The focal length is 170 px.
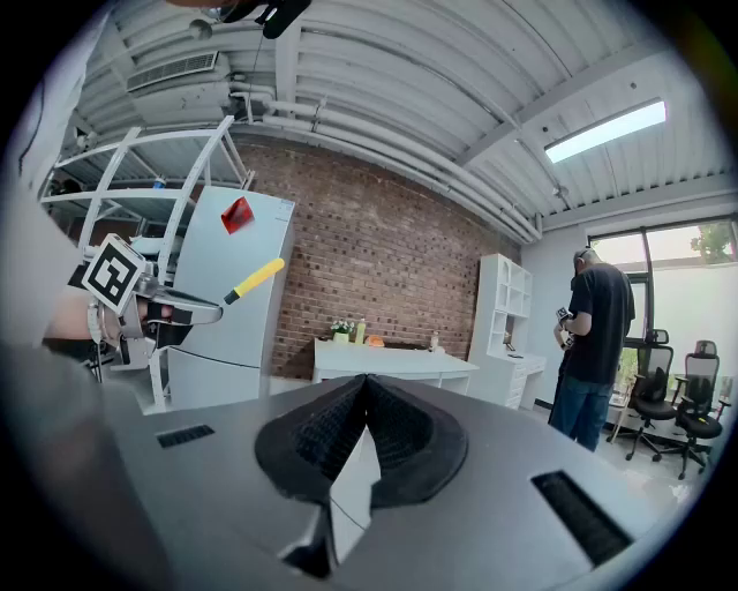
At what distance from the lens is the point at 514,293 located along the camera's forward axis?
183.4 cm

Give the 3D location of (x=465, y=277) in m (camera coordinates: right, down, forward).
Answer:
(1.151, -0.176, 1.928)

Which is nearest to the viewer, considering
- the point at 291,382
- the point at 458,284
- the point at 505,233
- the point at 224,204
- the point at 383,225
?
the point at 224,204

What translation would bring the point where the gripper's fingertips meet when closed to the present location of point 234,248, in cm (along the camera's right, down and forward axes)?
(-62.0, -25.7, 57.7)

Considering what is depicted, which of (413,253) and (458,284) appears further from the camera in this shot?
(458,284)

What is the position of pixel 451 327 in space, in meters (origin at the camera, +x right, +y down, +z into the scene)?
(0.932, 0.395, 1.846)

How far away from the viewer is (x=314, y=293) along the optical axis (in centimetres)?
140.0

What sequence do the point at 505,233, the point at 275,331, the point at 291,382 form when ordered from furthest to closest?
the point at 505,233, the point at 291,382, the point at 275,331

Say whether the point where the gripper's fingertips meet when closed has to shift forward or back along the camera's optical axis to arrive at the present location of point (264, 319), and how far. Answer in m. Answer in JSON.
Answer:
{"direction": "forward", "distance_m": 0.629}

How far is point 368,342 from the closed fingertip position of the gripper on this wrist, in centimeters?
140.0

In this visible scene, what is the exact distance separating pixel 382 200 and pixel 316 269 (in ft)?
3.080

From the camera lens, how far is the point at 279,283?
3.328 feet

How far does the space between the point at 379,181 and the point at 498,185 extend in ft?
5.263

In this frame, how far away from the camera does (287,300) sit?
133.2 cm

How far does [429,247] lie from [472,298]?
855 millimetres

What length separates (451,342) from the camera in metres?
1.845

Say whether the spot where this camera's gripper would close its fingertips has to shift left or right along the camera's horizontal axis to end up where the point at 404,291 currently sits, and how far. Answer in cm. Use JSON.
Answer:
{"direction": "right", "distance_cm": 34.5}

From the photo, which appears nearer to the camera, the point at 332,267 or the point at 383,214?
the point at 332,267

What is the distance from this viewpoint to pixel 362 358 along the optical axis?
1.075 meters

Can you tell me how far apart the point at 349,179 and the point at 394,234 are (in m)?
0.698

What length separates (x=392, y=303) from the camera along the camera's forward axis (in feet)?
5.318

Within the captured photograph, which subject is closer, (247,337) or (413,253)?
(247,337)

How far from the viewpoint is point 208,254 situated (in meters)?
0.638

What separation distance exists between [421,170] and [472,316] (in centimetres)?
178.6

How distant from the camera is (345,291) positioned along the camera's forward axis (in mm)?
1482

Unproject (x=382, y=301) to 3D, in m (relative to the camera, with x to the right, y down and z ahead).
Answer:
(0.121, 0.087, 1.586)

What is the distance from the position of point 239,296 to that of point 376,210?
5.184 ft
